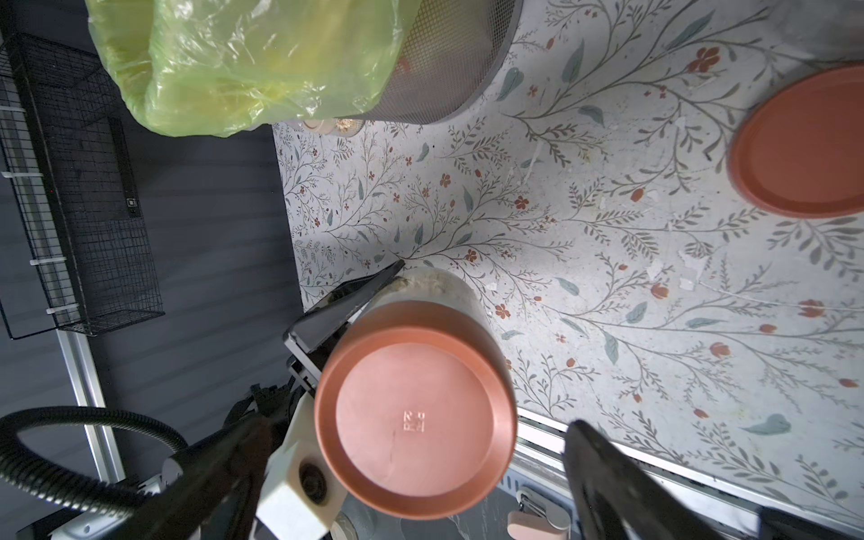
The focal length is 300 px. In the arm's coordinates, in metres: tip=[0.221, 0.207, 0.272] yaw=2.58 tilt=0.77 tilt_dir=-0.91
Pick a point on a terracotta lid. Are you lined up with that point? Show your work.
Terracotta lid: at (415, 406)
Going straight down, the gripper lands at: (462, 402)
Error right in the picture: about -0.014 m
Error up in the picture: about -0.004 m
Picture right, in the arm's axes = (cos(yaw), sin(yaw)) = (cos(2.58), sin(2.58)) = (-0.846, 0.533)
Picture up, in the arm's axes = (-sin(yaw), cos(yaw)) = (-0.533, -0.846)
Move = error right * picture right + error up * picture up = -0.014 * (-0.846, 0.533) + (-0.004) * (-0.533, -0.846) = (0.014, -0.004) m
Goal = tip + move = (0.221, 0.207) + (0.014, -0.004) = (0.235, 0.203) m
Length of the move = sqrt(0.014^2 + (-0.004)^2) = 0.015 m
Lined up (within 0.02 m)? 0.015 < 0.02, so yes
